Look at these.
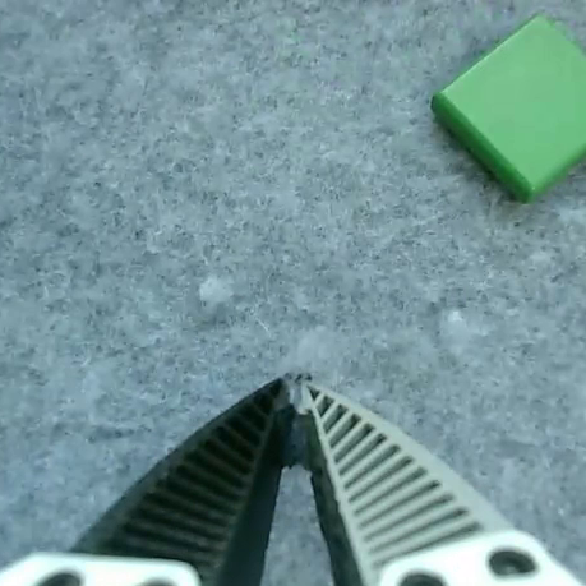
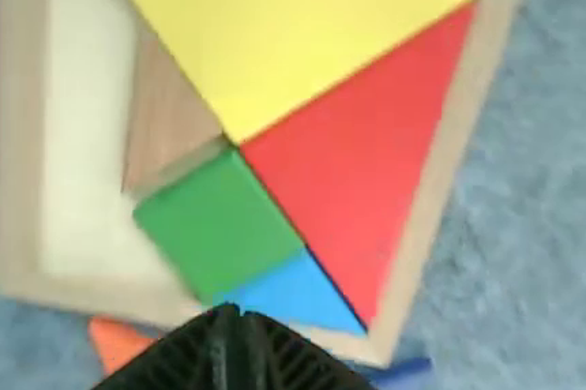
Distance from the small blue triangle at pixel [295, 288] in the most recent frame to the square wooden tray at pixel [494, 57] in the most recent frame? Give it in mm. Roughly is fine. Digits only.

81

